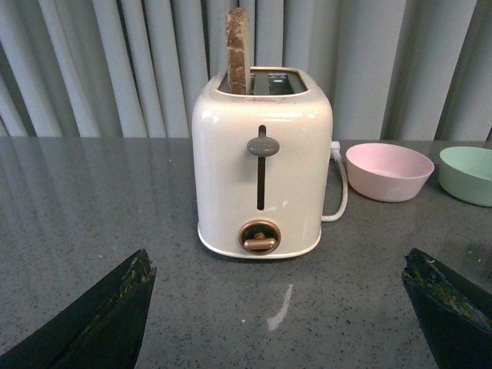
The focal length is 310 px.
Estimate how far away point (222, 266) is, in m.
0.31
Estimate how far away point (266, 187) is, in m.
0.27
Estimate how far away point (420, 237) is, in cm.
35.5
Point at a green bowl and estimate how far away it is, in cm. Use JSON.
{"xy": [475, 182], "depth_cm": 39.9}
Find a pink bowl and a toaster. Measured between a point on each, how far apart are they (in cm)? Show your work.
Pink bowl: pixel (388, 181), depth ≈ 39.4 cm
Toaster: pixel (262, 142), depth ≈ 23.3 cm
Offset across the image ≈ 17.3 cm
Depth offset = 39.4 − 23.3 = 16.1 cm
Total distance = √(offset across the image² + depth offset²) = √(17.3² + 16.1²) = 23.6 cm
